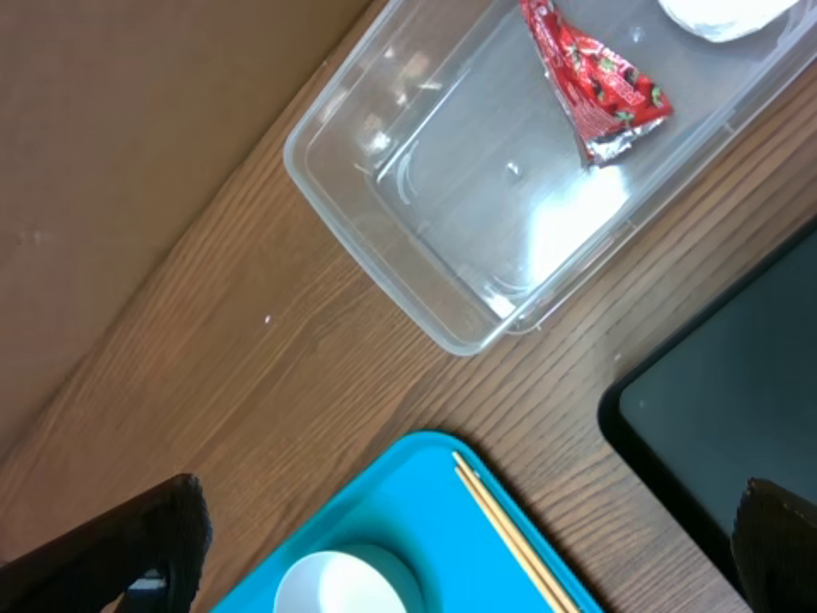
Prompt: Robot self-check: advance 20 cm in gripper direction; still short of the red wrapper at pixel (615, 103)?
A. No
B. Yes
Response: B

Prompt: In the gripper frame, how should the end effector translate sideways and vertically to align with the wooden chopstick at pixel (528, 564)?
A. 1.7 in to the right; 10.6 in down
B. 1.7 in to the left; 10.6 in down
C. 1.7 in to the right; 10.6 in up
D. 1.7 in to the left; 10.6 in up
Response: A

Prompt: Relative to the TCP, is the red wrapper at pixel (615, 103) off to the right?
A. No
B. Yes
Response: B

